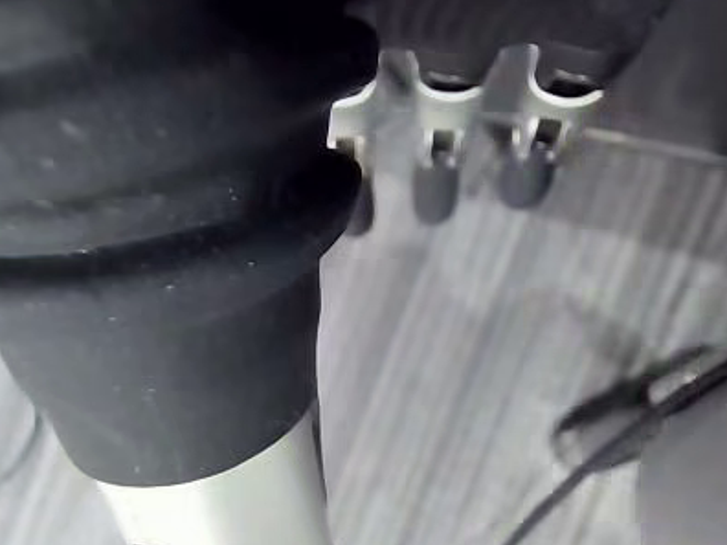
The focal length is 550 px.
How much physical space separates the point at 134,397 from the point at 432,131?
13.4 centimetres

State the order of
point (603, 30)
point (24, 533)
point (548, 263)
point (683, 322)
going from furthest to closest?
point (24, 533)
point (548, 263)
point (683, 322)
point (603, 30)

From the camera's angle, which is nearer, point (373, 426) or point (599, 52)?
point (599, 52)

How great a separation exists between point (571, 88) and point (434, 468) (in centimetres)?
58.0

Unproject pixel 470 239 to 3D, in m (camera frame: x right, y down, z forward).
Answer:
(0.131, -0.039, 0.665)

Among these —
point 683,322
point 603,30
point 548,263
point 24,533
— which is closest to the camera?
point 603,30

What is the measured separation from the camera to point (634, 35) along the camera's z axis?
85 mm

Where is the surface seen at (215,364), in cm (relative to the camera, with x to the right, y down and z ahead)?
(-1.6, 1.0, 6.2)

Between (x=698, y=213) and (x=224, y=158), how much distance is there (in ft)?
2.04

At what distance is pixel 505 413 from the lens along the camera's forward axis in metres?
0.61

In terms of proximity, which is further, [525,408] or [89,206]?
[525,408]

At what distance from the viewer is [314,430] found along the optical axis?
82mm

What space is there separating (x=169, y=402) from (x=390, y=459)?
2.102ft

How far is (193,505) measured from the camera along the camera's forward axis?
0.240 ft

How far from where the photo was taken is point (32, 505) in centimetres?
92.4

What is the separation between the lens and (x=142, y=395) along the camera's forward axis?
6.3 cm

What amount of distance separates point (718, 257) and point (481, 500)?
0.35 meters

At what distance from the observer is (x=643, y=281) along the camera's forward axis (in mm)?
572

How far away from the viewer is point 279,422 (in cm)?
7.1

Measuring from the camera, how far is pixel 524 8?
0.244 ft

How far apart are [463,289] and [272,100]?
2.053ft

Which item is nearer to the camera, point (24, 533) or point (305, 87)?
point (305, 87)

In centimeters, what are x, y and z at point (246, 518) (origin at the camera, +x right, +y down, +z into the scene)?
(-1.5, 3.3, 7.6)
